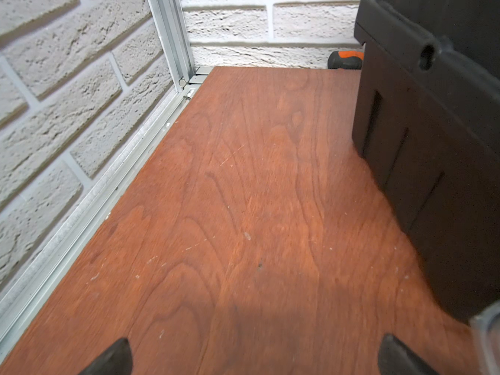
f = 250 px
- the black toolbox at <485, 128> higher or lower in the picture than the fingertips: Higher
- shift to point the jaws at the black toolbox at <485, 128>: Right: 8.8 centimetres, then up: 6.7 centimetres
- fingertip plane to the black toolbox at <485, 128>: 3.6 centimetres
